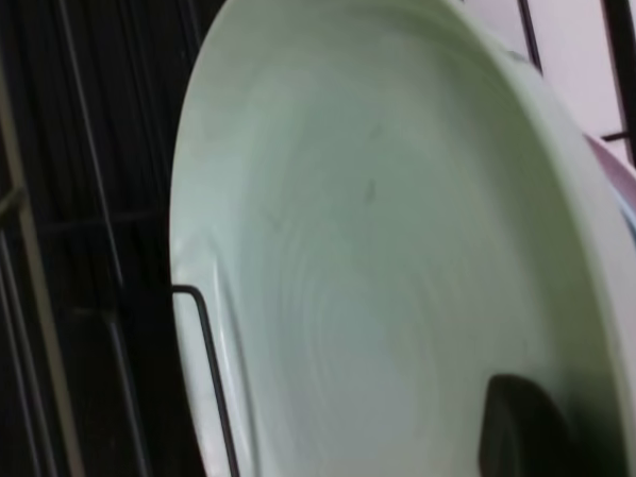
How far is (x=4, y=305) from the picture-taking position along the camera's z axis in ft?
0.85

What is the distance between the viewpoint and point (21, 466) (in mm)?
258

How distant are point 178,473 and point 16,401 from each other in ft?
0.26

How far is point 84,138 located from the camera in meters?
0.29

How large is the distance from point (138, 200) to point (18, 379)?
0.303 feet

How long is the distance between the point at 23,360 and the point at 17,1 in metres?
0.15

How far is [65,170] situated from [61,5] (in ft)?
0.24

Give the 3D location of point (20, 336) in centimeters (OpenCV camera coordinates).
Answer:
(-12.2, 4.0, 26.3)

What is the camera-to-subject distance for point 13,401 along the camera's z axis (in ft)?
0.85

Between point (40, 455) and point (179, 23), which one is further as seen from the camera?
point (179, 23)

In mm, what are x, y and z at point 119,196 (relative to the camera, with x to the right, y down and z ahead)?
(-90, -19, 292)

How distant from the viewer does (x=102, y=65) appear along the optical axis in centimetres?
29.6

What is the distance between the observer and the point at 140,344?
0.949 ft

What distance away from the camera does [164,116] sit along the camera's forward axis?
1.020ft

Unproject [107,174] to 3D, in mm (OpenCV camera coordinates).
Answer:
(-95, -29, 291)

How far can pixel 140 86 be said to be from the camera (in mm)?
306

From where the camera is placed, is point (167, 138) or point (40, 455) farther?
point (167, 138)

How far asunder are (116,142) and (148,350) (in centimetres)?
9.6

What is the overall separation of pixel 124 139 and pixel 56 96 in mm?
34

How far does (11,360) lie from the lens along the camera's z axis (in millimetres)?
260
